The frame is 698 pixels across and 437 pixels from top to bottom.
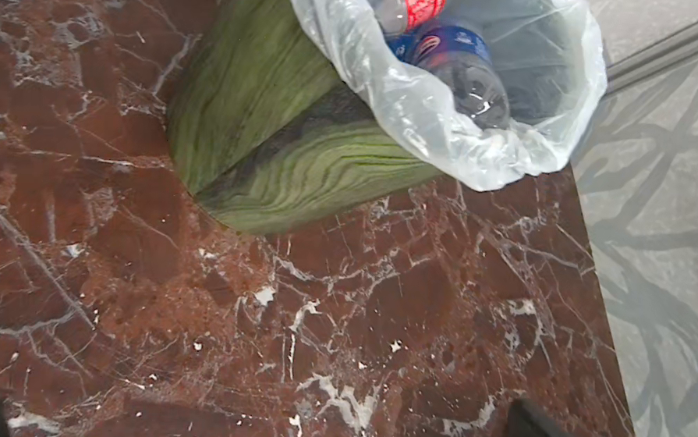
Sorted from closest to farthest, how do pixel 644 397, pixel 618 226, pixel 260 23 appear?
pixel 260 23 → pixel 644 397 → pixel 618 226

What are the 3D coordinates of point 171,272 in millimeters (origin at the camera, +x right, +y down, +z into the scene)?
(-150, 42, 434)

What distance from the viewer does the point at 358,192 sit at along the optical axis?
1.235ft

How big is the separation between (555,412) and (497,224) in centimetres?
21.1

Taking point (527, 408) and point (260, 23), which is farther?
point (260, 23)

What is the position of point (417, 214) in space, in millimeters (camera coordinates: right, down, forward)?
(75, -9, 650)

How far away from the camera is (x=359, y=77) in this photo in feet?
0.84

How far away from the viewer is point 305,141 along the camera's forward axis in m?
0.33

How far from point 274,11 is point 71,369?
10.86 inches

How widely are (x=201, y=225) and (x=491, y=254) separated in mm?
400

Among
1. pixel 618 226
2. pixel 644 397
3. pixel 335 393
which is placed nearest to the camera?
pixel 335 393

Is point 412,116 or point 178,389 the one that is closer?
point 412,116

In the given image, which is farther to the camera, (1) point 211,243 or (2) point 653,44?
(2) point 653,44

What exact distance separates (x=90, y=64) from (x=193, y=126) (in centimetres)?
12.0

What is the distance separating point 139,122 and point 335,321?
25.7 cm

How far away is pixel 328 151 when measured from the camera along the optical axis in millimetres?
332

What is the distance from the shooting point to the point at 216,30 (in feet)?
1.18

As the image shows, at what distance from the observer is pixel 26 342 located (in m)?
0.35

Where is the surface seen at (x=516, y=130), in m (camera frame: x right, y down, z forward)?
(0.095, -0.051, 0.328)

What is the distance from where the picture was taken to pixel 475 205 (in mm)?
727

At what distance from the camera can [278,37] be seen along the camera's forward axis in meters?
0.30

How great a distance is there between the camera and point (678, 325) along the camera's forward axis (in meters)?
0.84

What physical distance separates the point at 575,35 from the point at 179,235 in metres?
0.34
